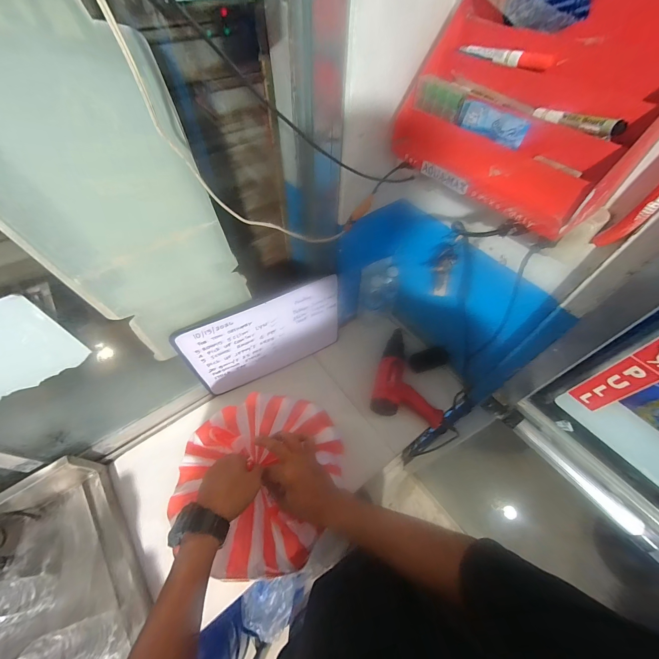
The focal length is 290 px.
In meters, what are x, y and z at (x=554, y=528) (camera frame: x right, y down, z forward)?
(1.000, 0.883, 1.302)

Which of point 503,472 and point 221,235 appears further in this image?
point 503,472

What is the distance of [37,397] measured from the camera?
1.754ft

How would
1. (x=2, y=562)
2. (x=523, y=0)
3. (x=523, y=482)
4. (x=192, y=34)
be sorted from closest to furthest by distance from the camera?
1. (x=523, y=0)
2. (x=192, y=34)
3. (x=2, y=562)
4. (x=523, y=482)

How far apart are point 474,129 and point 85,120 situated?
47.9cm

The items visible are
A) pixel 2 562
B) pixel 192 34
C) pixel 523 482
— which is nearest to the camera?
pixel 192 34

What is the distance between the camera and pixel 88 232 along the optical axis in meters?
0.39

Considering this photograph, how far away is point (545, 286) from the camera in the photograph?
1.706 feet

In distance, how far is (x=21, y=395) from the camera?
51.2 centimetres

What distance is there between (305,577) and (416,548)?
25.60 inches

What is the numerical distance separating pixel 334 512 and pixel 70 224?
0.53 meters

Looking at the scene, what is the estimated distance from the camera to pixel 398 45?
1.428ft

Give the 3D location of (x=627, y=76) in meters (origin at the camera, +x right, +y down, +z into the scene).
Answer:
(0.337, -0.286, 0.331)

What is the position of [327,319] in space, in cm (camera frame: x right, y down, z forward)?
(-0.6, -2.8, 80.1)

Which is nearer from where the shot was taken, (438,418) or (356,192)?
(356,192)

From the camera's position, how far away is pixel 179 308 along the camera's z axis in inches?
21.79

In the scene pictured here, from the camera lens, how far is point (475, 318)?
2.268 feet

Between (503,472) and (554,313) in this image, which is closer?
(554,313)

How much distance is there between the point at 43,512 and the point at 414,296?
3.312 ft

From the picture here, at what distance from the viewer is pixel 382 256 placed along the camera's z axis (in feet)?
2.68

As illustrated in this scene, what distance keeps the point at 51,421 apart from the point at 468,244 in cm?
91.5

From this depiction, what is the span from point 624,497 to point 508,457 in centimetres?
89.3

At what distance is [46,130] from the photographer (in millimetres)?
304
